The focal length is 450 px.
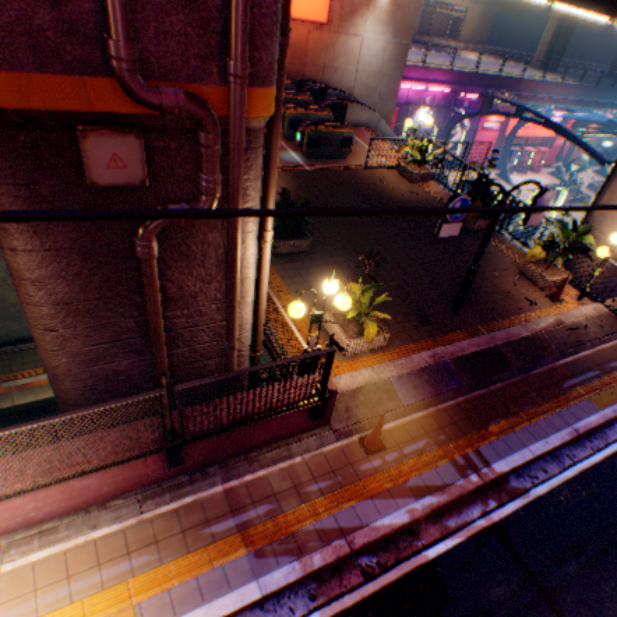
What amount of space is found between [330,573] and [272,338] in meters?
4.42

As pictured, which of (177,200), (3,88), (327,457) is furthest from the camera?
(327,457)

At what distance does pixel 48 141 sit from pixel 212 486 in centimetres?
494

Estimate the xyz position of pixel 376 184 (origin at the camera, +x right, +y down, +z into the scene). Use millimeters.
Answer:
(2563, -4448, 16439)

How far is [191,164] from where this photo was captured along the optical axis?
224 inches

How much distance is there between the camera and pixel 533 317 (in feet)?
36.9

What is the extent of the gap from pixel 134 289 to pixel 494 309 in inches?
346

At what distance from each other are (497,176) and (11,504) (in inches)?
1576

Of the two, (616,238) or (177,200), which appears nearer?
(177,200)

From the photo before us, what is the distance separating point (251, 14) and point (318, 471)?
6.24 metres

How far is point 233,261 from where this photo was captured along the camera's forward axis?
6383 mm

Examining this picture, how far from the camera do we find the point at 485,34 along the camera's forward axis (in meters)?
54.4

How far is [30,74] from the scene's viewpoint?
4533 mm

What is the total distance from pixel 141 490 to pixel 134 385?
166 centimetres

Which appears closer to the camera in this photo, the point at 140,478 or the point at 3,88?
the point at 3,88

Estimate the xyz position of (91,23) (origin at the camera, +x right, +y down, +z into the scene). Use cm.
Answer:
(-191, -255, 448)

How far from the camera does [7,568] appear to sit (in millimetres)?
5798

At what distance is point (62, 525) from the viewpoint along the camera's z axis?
6216 mm

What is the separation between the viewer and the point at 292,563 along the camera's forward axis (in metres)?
6.10

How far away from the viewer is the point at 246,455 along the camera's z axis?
24.0 ft

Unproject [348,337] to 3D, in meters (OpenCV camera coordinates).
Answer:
(0.86, 0.61, 9.08)

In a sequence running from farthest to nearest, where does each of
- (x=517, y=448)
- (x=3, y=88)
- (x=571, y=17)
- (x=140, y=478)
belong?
(x=571, y=17) → (x=517, y=448) → (x=140, y=478) → (x=3, y=88)

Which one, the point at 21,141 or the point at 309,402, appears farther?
the point at 309,402
